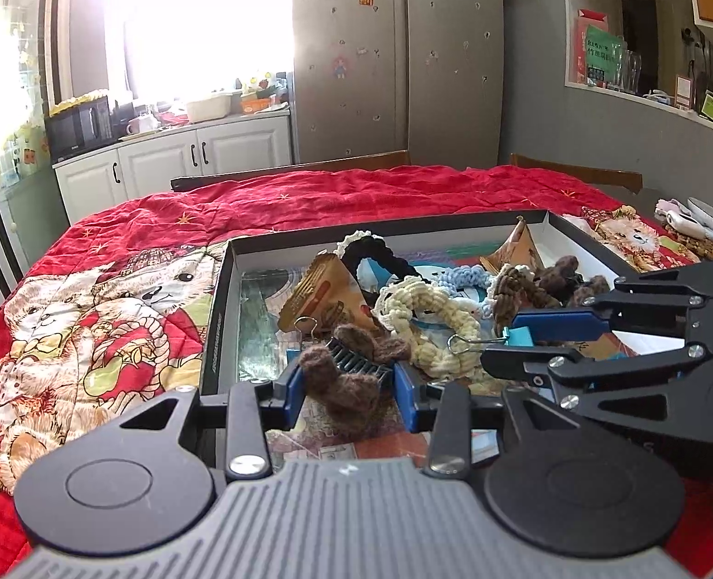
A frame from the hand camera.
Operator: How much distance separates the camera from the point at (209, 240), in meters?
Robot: 0.35 m
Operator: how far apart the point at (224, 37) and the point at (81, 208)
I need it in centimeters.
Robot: 128 cm
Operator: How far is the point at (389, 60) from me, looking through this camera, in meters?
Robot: 1.11 m
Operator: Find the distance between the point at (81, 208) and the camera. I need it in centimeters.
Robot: 141 cm
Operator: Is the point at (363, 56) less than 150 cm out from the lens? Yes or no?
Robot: yes
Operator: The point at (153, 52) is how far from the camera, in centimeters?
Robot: 143 cm
